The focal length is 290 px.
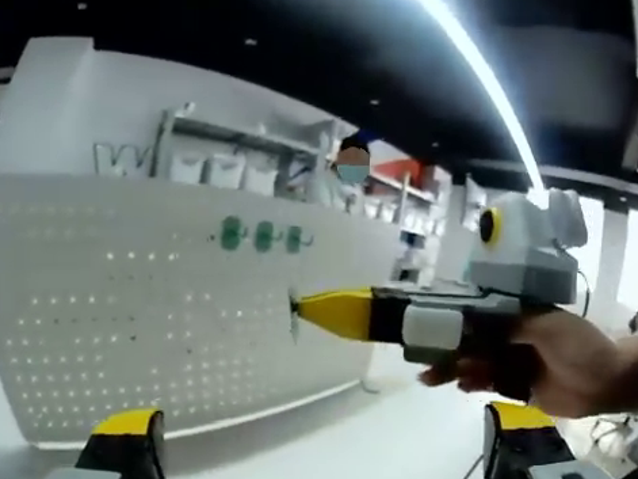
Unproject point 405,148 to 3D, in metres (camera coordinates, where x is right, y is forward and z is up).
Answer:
(1.360, 4.299, 1.470)

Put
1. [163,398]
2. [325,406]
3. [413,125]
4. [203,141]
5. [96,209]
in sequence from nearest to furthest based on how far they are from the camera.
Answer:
[96,209] → [163,398] → [325,406] → [203,141] → [413,125]

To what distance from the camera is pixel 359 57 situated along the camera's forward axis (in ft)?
7.89

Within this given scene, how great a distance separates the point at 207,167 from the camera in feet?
7.05

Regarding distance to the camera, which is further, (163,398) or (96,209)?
(163,398)

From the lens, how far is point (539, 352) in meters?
0.13

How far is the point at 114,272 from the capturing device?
0.27 metres

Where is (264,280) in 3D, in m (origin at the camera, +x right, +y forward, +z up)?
(-0.078, 0.408, -0.058)

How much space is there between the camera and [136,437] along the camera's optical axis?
62 mm

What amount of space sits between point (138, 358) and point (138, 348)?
0.052 ft

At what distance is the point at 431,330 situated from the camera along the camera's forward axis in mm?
136

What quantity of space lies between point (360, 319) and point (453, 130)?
417.9 centimetres

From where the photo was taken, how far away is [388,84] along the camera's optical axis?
279.6 centimetres

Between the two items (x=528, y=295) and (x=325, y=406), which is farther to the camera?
(x=325, y=406)

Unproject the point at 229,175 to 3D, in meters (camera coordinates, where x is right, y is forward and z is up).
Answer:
(-0.717, 2.224, 0.527)

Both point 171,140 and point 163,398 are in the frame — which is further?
point 171,140

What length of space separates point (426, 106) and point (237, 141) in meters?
2.23

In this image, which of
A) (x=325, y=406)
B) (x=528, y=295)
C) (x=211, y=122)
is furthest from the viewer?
(x=211, y=122)

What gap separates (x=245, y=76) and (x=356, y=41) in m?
1.24

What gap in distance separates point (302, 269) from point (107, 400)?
35.8cm

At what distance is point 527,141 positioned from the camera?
2.91 meters

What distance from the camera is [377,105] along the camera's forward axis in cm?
322.4

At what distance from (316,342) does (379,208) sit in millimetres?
3312
